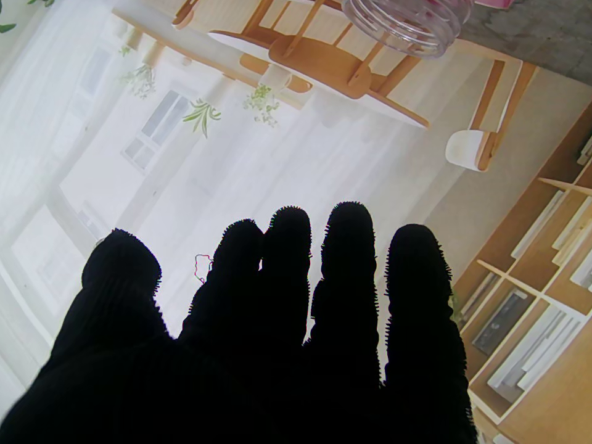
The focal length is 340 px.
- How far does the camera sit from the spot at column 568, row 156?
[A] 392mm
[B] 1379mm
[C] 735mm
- A
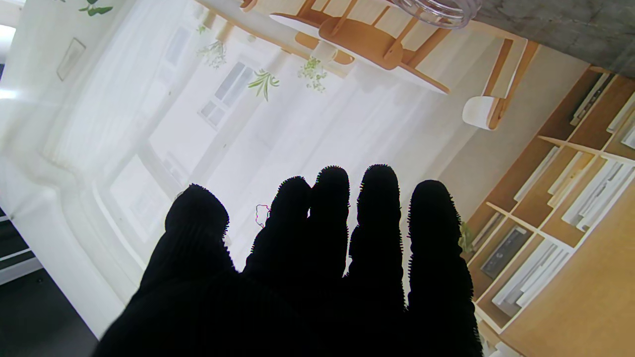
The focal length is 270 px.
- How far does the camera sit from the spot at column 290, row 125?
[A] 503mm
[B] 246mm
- A
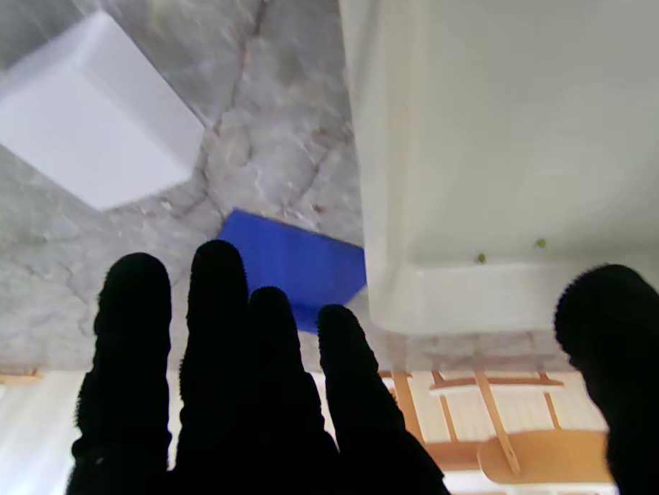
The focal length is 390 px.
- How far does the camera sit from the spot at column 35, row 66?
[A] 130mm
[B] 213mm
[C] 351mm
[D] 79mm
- A
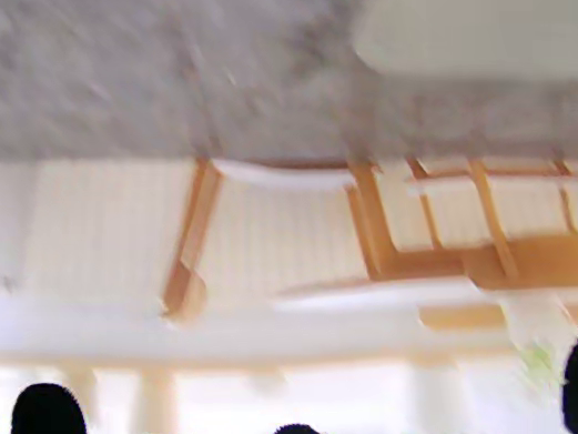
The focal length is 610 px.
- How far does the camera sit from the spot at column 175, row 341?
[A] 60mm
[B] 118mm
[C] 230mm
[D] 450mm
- D
